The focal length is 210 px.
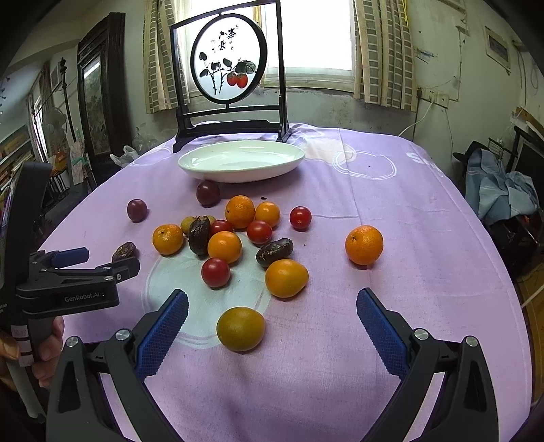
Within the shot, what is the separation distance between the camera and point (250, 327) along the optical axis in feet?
0.486

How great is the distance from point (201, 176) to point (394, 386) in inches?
14.54

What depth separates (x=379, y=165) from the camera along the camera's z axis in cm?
40.7

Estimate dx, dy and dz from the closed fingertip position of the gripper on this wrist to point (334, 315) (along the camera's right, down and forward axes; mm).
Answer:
(56, 42, 51)

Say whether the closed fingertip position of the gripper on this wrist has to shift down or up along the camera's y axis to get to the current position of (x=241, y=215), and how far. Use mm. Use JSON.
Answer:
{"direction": "up", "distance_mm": 57}

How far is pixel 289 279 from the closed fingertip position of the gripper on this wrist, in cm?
5.9

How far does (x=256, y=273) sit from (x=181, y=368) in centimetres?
12.8

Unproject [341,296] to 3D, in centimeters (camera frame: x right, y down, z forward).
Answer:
(6.8, 6.5, 19.6)

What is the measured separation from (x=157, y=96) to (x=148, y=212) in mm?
1037

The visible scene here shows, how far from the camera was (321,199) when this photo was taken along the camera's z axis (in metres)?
0.331

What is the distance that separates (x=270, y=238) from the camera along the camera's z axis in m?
0.253

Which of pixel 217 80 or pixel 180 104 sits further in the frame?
pixel 180 104

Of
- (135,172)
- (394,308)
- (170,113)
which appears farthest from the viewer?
(170,113)

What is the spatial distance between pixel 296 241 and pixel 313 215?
2.33 inches

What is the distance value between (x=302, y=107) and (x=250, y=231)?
105.7cm

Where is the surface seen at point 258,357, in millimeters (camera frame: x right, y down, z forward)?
(-12, 106, 153)

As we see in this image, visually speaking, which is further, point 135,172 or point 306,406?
point 135,172

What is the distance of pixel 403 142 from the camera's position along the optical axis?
52.7 centimetres

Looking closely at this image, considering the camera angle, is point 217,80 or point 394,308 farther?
point 217,80

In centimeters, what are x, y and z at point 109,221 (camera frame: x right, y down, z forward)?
(-31.6, -2.0, 31.6)

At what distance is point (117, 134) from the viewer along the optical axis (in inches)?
45.18

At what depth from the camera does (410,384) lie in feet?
0.132

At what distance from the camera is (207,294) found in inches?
8.11

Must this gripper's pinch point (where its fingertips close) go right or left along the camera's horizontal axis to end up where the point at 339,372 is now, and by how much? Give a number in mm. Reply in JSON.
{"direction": "right", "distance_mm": 53}

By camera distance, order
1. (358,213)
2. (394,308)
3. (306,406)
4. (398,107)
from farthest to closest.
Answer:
(398,107), (358,213), (394,308), (306,406)

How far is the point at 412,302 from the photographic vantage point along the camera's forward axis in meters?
0.174

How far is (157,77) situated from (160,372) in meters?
1.356
